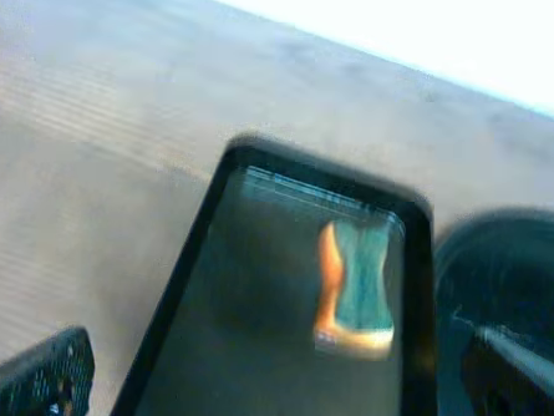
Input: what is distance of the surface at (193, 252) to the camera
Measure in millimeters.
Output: Looks like 312 millimeters.
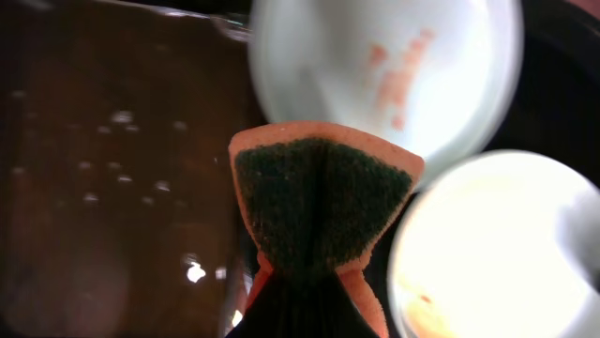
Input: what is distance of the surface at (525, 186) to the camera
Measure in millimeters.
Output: Looks like 241 millimeters.
